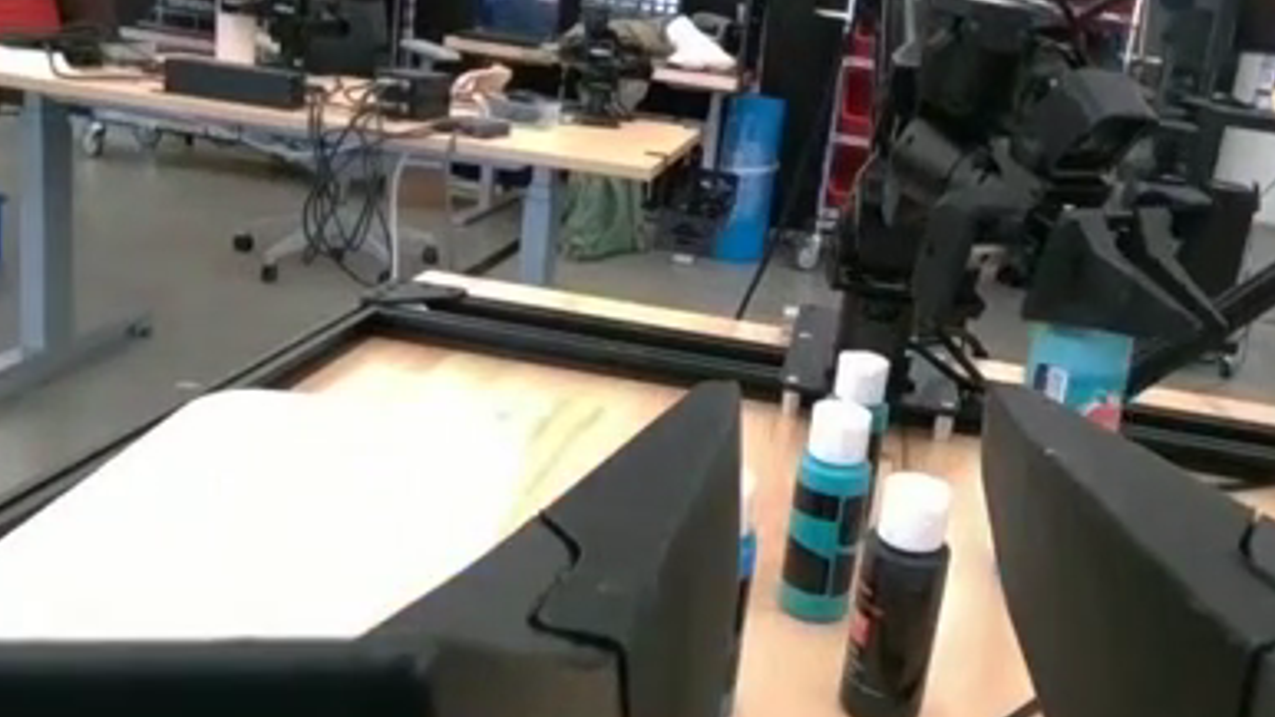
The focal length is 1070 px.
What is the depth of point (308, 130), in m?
2.106
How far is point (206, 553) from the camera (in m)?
0.351
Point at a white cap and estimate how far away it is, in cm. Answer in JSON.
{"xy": [913, 493], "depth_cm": 41.5}
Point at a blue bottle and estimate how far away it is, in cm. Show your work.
Position in the image: (834, 487)
Edge pixels: (807, 620), (849, 403)
Span in pixels = √((849 - 807)² + (620 - 403)²) = 221 px
Physical span ≈ 10.3 cm
Distance from the camera = focal length × physical span / span in pixels = 1070 × 10.3 / 221 = 49.9 cm
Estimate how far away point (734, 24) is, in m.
4.552
